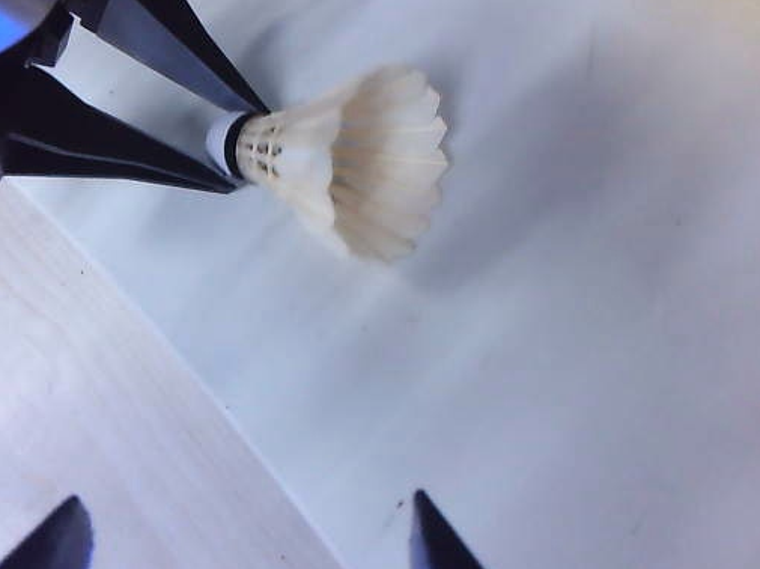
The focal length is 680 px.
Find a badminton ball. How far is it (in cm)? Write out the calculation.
Pixel: (351, 158)
Endpoints: (316, 101), (368, 257)
Size in the image = sqrt((368 - 316)^2 + (257 - 101)^2) = 164 px
True size ≈ 5.5 cm
Distance from the camera = focal length * true size / size in the image = 680 * 5.5 / 164 = 22.8 cm
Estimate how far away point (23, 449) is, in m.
0.311
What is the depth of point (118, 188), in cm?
28.6
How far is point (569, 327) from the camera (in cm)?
20.7
